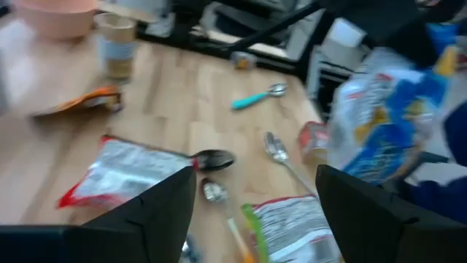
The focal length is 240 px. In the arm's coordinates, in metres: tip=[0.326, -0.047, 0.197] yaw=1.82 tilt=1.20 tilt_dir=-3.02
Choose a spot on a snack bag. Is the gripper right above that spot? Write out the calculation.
Snack bag: pixel (292, 234)
Where the gripper would land: below the image
Offset right in the image ~ 0.114 m
Offset up in the image ~ 0.061 m
Image right, in the arm's axes = (cos(yaw), sin(yaw)) = (cos(1.82), sin(1.82)) = (-0.247, 0.969)
Image up, in the arm's axes = (-sin(yaw), cos(yaw)) = (-0.969, -0.247)
Move = offset right * image right + offset up * image up = 0.114 * (-0.247, 0.969) + 0.061 * (-0.969, -0.247) = (-0.087, 0.095) m
Goal = tip + move = (0.326, -0.047) + (-0.087, 0.095) = (0.239, 0.048) m
Distance to move = sqrt((-0.087)**2 + 0.095**2) = 0.129 m
Lined up (within 0.02 m)? 0.129 >= 0.02, so no
